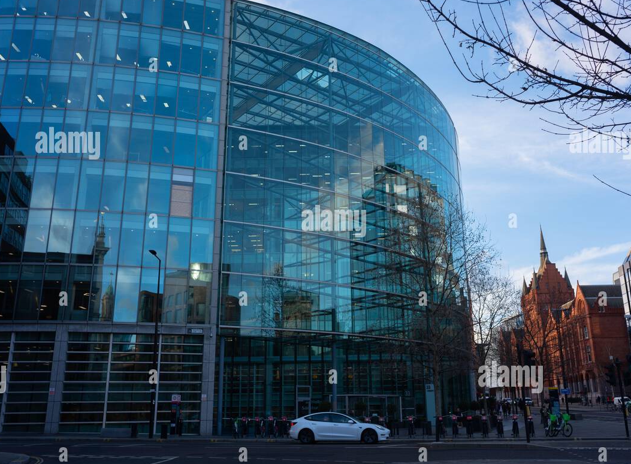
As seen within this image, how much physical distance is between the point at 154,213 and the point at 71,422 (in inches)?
515

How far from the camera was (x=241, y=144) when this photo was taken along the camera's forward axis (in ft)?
118

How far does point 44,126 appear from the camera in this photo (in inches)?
1303

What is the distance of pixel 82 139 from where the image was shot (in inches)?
1298

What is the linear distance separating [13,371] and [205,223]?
45.8 feet

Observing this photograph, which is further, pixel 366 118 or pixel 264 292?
pixel 366 118

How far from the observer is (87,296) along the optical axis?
30.8 metres

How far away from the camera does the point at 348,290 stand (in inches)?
1458

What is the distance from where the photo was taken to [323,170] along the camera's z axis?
1503 inches

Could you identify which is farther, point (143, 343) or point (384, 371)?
point (384, 371)

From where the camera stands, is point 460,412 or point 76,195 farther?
point 460,412

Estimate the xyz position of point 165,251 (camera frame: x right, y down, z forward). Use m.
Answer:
(-9.38, 1.23, 32.06)

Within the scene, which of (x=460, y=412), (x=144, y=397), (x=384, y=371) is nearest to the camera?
(x=144, y=397)

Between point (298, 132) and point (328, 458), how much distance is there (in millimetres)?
26507

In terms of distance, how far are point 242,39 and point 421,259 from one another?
21.0 meters

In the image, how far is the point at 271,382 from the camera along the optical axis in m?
36.2

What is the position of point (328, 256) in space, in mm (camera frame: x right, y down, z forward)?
(974, 1819, 36792)

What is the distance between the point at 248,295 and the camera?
33.4 meters

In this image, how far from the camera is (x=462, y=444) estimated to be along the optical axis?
2205 cm

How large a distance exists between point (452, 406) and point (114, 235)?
3402 centimetres

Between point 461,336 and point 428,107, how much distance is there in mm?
23949

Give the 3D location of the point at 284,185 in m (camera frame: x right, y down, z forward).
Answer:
(-2.16, -3.30, 36.33)

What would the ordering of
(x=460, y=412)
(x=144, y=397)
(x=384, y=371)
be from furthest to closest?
(x=460, y=412) > (x=384, y=371) > (x=144, y=397)
